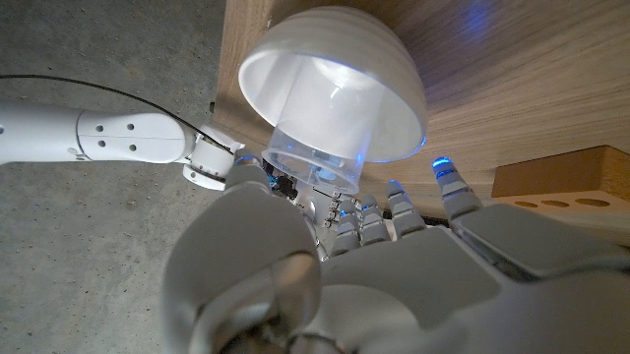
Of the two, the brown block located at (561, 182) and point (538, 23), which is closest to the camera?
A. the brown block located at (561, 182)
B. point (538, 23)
B.

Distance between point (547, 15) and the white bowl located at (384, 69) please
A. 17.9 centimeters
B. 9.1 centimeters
B.

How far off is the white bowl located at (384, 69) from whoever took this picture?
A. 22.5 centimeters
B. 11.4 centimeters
B.

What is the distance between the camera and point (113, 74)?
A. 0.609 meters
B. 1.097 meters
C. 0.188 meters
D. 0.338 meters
A.

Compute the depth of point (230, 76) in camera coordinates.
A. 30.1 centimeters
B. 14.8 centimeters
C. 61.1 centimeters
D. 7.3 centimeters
A.

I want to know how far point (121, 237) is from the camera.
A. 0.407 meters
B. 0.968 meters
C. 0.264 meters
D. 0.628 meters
D.

